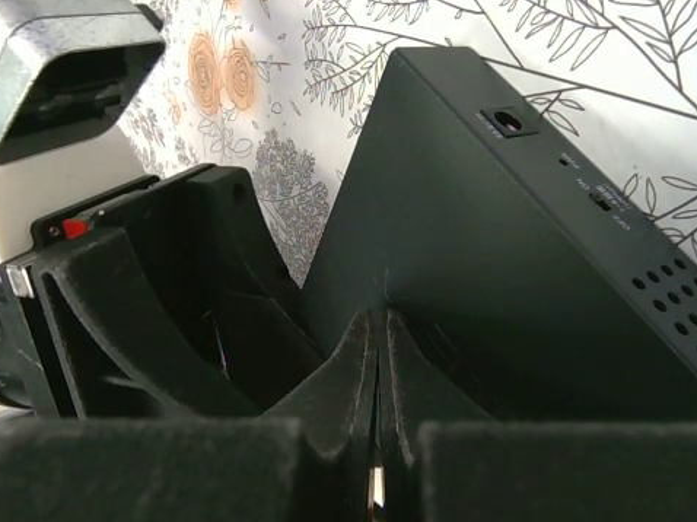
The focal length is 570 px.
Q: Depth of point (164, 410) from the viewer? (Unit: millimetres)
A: 153
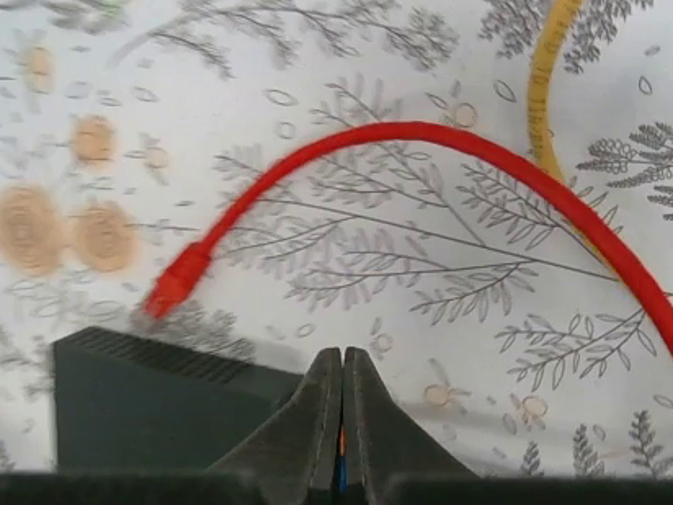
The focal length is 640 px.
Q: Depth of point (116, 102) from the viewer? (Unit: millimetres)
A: 248
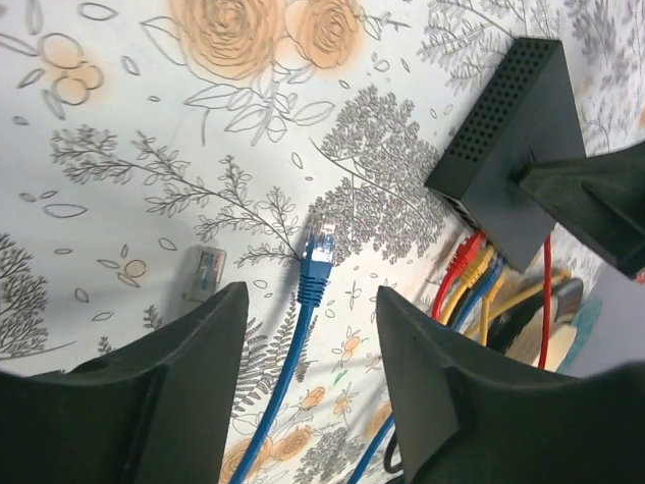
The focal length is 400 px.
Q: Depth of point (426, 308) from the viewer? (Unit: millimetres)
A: 306
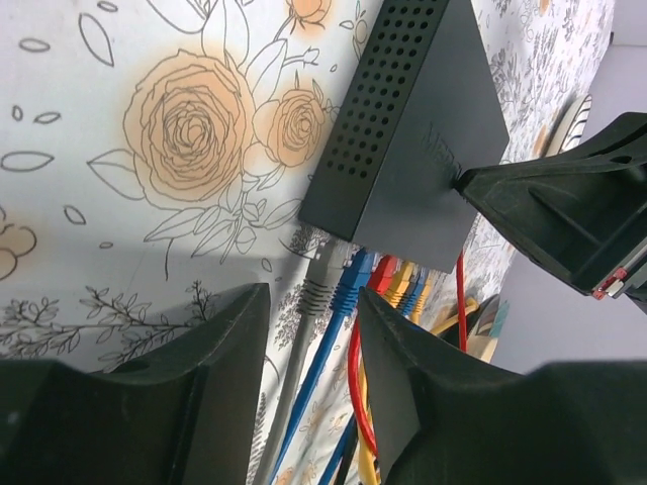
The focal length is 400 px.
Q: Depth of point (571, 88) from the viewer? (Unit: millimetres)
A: 522
